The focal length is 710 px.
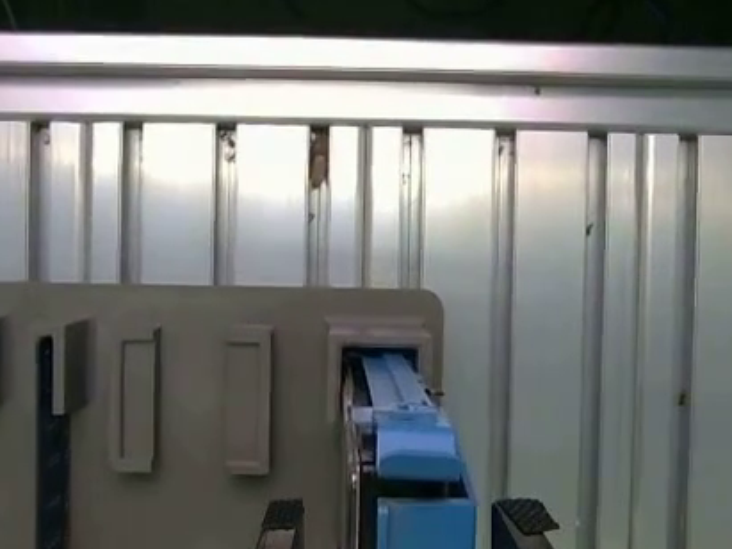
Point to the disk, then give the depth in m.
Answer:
[422, 544], 0.147 m

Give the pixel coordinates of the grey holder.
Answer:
(191, 339)

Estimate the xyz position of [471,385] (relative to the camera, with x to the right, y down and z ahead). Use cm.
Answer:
(4.5, 4.8, 30.7)

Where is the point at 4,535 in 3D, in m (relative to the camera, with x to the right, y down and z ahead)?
(-0.153, 0.110, 0.296)

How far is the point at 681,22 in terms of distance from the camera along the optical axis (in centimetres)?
112.8

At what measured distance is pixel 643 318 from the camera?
0.309 metres

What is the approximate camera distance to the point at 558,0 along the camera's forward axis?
112.0 centimetres

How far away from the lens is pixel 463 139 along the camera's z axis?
30.3 cm

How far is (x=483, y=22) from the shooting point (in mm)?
1120

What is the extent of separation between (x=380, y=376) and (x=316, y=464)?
0.311 feet

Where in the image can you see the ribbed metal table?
(681, 359)

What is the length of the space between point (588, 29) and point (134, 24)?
0.727 m

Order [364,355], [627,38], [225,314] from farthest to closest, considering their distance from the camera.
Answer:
[627,38] → [225,314] → [364,355]

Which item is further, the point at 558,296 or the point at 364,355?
the point at 558,296

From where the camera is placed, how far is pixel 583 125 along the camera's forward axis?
0.303 metres

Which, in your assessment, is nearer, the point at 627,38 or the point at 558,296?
the point at 558,296

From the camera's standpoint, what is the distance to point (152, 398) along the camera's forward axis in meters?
0.287

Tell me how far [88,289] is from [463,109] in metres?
0.176

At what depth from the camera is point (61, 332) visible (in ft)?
0.888

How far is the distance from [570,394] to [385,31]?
92.4 cm
